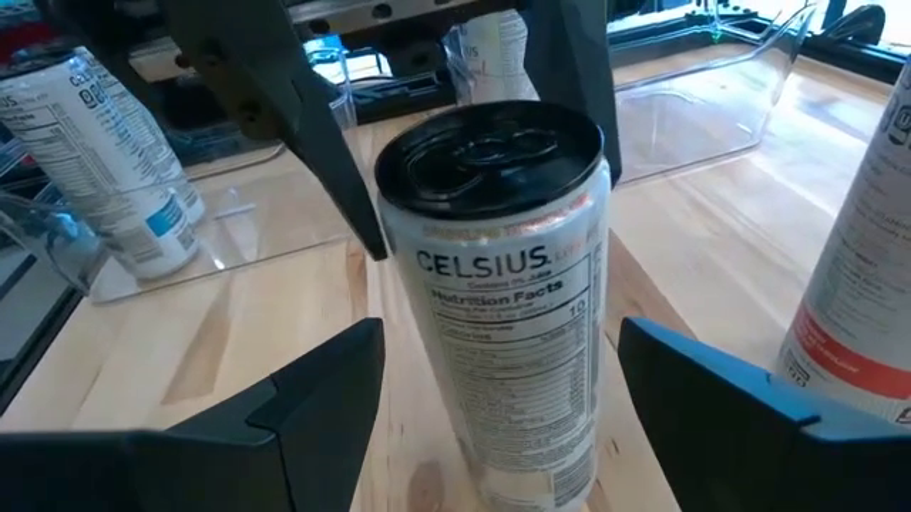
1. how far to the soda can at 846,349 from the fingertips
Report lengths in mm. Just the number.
153
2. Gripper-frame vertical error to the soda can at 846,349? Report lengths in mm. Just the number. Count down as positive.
40
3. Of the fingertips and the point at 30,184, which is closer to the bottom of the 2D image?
the fingertips
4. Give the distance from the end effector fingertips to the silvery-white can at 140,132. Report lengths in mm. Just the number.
367
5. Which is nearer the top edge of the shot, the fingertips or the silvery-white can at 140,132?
the silvery-white can at 140,132
